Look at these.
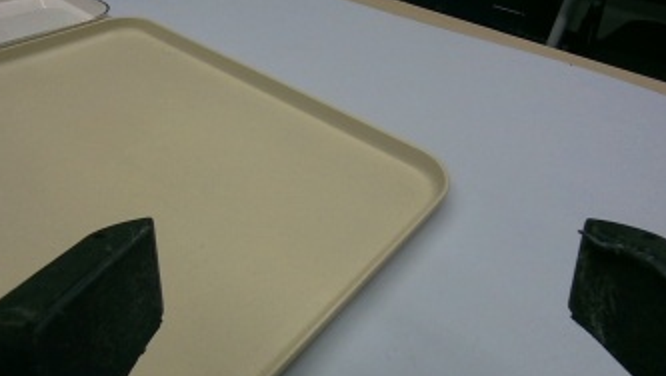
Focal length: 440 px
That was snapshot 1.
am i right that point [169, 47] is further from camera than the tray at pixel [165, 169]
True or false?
True
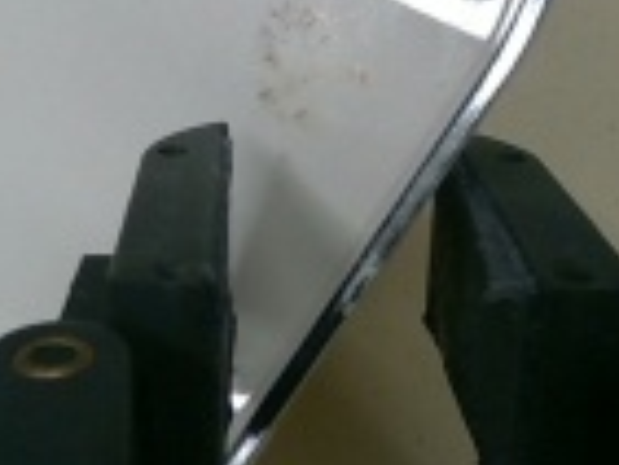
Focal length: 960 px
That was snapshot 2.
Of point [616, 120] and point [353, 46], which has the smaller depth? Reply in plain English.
In the comparison between point [616, 120] and point [353, 46], the closer to the camera is point [353, 46].
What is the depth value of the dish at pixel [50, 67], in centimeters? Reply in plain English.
Relative to the camera, the dish at pixel [50, 67] sits at a depth of 13.0 cm.
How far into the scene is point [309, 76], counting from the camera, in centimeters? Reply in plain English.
From where the picture was taken, point [309, 76] is about 10.8 cm away.
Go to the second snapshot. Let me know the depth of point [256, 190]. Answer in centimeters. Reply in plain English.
The camera sees point [256, 190] at a depth of 10.9 cm.
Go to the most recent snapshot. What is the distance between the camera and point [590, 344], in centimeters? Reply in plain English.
From where the picture was taken, point [590, 344] is about 7.5 cm away.
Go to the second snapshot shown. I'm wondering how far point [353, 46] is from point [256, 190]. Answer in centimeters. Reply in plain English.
A straight line from point [256, 190] to point [353, 46] would be 2.0 cm long.
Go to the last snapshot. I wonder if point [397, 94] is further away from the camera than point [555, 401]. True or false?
True
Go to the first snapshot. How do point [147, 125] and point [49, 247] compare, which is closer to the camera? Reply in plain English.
Checking point [147, 125] against point [49, 247], the one with less depth is point [49, 247].
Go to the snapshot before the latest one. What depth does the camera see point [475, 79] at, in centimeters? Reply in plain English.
Point [475, 79] lies at roughly 40.7 cm from the camera.
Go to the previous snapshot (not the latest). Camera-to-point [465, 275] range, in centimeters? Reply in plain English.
By my estimate, point [465, 275] is 23.5 cm from the camera.
